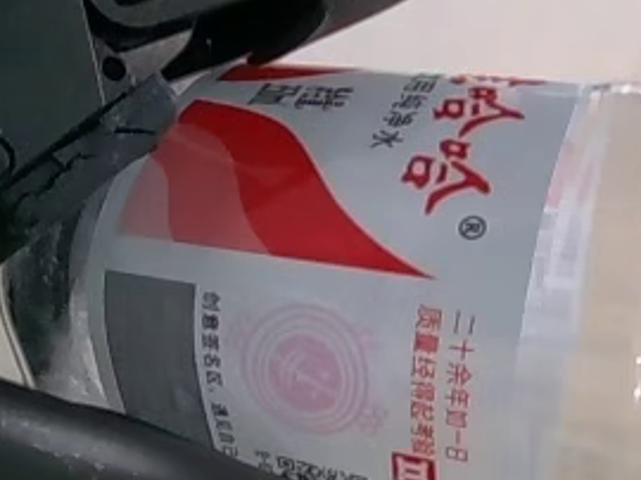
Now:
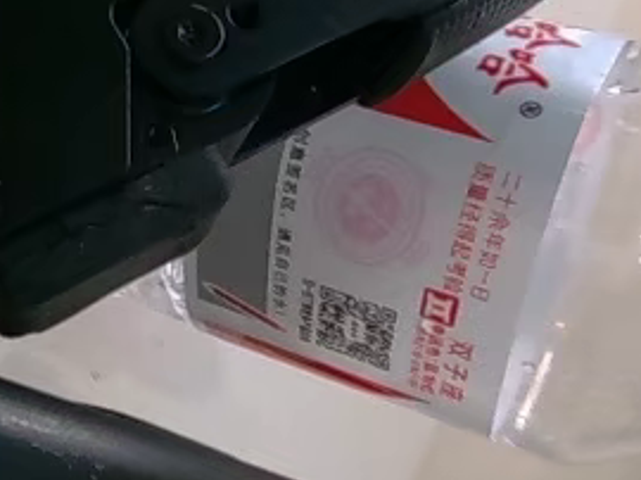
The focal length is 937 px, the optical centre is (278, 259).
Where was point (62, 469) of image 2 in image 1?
on the gripper
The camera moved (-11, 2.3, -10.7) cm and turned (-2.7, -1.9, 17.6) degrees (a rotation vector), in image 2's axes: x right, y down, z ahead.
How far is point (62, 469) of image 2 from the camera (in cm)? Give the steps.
Same point in image 1: it moves with the camera, so can't triangulate
Depth by eye ≈ 6.6 cm
